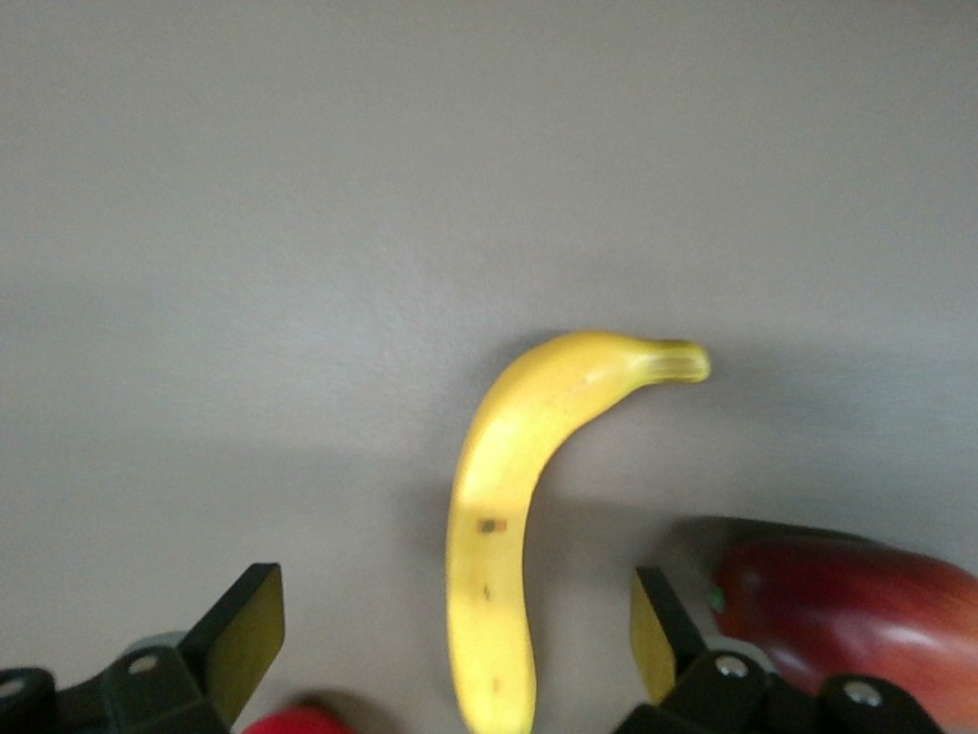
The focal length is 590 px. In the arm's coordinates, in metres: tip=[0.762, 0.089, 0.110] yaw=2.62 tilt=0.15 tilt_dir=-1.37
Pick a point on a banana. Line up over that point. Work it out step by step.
Banana: pixel (497, 520)
Spot straight below the gripper: (486, 534)
Offset right in the image ~ 0.004 m
Offset up in the image ~ 0.005 m
Image right, in the arm's axes = (cos(yaw), sin(yaw)) = (cos(2.62), sin(2.62)) = (-0.867, 0.498)
Image up, in the arm's axes = (-sin(yaw), cos(yaw)) = (-0.498, -0.867)
Move = offset right * image right + offset up * image up = 0.004 * (-0.867, 0.498) + 0.005 * (-0.498, -0.867) = (-0.006, -0.002) m
New position = tip + move = (0.762, 0.089) + (-0.006, -0.002) = (0.756, 0.087) m
Distance to move = sqrt((-0.006)**2 + (-0.002)**2) = 0.006 m
Lined up already (within 0.02 m)? 0.006 < 0.02, so yes
